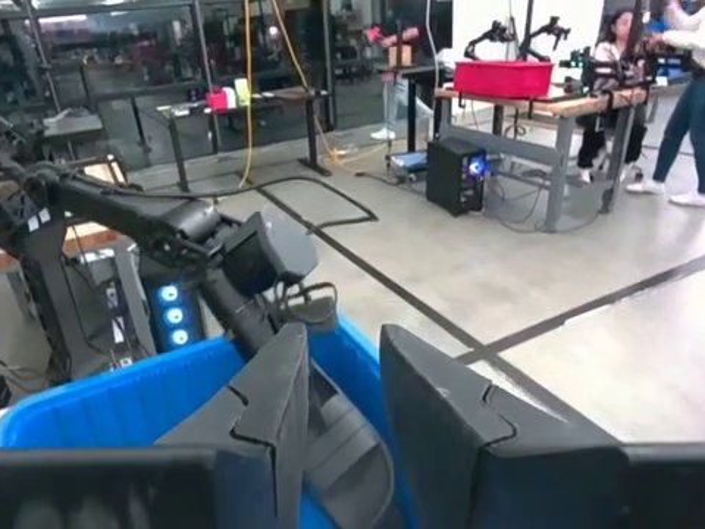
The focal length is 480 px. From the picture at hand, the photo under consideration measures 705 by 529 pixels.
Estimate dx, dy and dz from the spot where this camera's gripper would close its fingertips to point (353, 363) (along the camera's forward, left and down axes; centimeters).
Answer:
(52.9, 0.1, 11.4)

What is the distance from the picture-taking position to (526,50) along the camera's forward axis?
3.585 metres

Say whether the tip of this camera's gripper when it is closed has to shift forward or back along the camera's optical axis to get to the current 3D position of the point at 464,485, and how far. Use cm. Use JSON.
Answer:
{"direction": "back", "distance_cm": 4.1}

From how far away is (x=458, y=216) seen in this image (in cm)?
369.9

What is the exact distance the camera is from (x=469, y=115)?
13.303 ft

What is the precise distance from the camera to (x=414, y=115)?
4.873 meters

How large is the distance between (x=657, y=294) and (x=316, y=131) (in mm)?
3599

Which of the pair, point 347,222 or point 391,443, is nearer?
point 391,443

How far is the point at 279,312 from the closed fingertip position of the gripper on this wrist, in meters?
0.378

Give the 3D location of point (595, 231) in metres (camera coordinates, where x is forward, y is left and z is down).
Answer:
(3.334, -1.613, -0.221)

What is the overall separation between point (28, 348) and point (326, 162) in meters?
3.642

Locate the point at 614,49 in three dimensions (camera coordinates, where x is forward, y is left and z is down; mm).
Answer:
(3188, -1671, -1379)

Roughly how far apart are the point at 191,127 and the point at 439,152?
267.9 cm

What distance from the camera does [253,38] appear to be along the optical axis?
15.688 ft

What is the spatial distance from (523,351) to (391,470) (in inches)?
74.58

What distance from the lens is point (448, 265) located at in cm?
304.6

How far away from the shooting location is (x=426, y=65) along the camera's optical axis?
4.305 meters

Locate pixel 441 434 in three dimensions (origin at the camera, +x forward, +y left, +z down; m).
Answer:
(0.076, -0.014, 0.026)

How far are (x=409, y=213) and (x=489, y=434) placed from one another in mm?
3806

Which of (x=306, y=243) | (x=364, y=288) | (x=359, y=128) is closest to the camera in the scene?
(x=306, y=243)

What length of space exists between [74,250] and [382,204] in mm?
2799

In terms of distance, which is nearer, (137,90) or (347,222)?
(347,222)

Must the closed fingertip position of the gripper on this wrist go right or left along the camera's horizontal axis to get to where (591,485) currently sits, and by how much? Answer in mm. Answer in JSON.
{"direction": "right", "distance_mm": 21}

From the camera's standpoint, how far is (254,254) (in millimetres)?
442

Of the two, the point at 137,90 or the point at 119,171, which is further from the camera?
the point at 137,90

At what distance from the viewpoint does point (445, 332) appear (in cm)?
241.8

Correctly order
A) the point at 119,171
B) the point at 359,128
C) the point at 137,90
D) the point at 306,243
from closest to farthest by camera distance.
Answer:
the point at 306,243 < the point at 119,171 < the point at 137,90 < the point at 359,128
